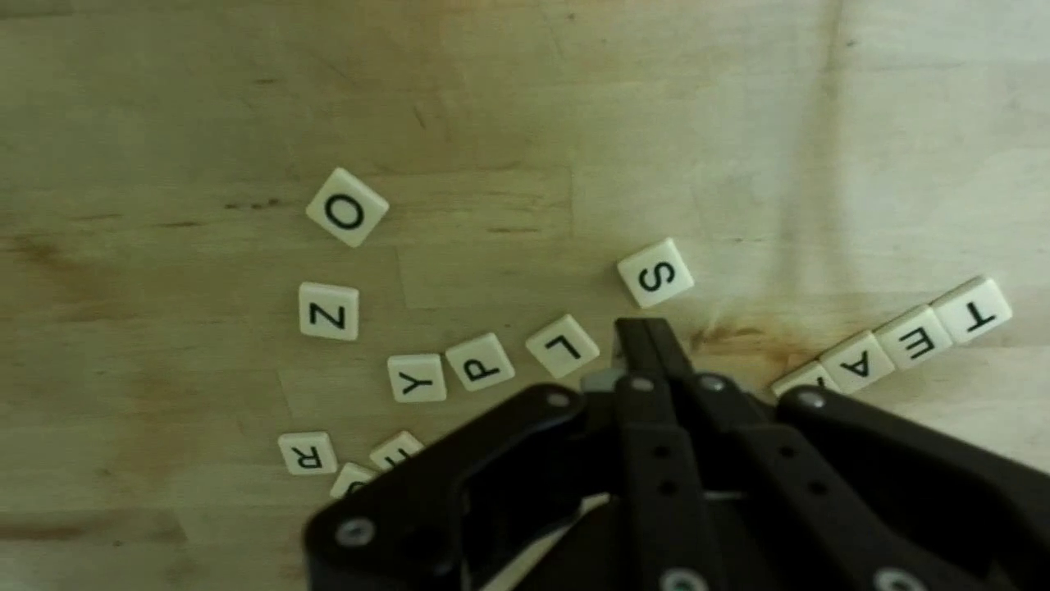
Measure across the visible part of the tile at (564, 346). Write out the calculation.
True size ~ 1.9 cm
Opposite edges: (541, 363), (585, 331)
Size in pixels = sqrt((585 - 541)**2 + (363 - 331)**2) = 54 px
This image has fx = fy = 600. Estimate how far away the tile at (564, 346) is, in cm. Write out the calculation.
Depth = focal length * true size / size in pixels = 600 * 1.9 / 54 = 21.1 cm
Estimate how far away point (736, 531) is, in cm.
8.8
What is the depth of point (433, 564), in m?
0.087
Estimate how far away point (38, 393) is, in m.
0.225
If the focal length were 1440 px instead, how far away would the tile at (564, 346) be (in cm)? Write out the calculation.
Depth = focal length * true size / size in pixels = 1440 * 1.9 / 54 = 50.7 cm
